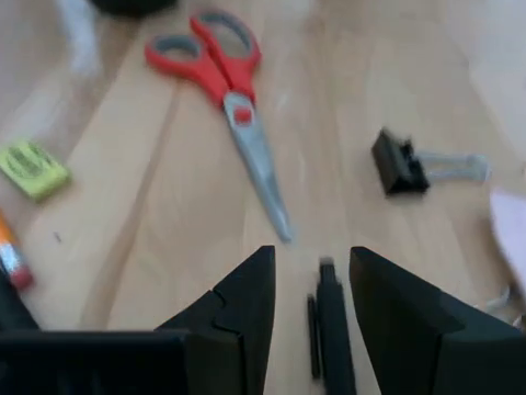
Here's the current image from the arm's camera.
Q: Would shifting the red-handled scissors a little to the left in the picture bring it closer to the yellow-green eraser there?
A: Yes
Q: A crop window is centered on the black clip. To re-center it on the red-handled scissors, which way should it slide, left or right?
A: Left
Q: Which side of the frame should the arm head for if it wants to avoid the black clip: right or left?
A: Left
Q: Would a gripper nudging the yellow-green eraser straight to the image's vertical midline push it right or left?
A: Right
